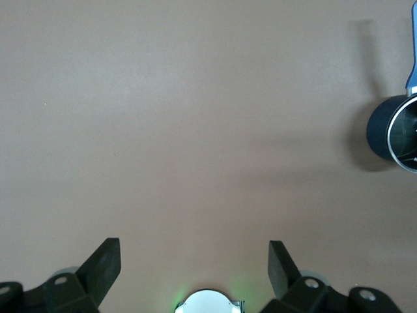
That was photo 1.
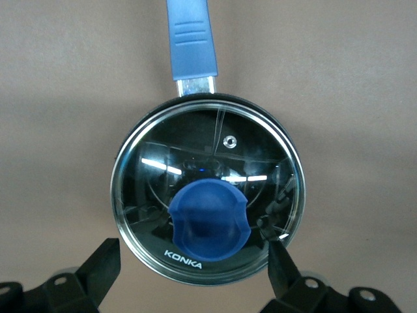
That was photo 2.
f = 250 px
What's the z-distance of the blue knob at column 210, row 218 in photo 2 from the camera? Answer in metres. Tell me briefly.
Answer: Roughly 0.180 m.
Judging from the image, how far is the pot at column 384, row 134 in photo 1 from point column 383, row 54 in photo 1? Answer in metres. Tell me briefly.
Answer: About 0.192 m apart.
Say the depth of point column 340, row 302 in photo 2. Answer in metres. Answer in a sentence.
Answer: It's roughly 0.100 m from the lens.
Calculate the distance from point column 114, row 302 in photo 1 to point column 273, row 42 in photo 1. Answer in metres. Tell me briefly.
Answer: 0.820 m
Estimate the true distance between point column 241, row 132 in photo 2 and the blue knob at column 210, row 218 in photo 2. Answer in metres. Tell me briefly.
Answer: Estimated: 0.075 m.
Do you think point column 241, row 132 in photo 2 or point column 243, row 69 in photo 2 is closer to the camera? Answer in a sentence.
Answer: Point column 241, row 132 in photo 2 is the nearer one.
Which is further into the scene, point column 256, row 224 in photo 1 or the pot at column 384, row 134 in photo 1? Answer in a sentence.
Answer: I think point column 256, row 224 in photo 1.
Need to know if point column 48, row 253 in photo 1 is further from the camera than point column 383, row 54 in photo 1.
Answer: yes
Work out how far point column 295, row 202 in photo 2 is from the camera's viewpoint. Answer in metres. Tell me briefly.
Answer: Looks like 0.217 m.
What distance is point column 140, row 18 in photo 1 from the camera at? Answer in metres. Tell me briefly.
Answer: 0.569 m, roughly.
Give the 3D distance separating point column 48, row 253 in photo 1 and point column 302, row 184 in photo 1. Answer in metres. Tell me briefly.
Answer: 0.718 m
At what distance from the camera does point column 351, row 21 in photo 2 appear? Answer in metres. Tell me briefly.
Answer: 0.265 m from the camera.
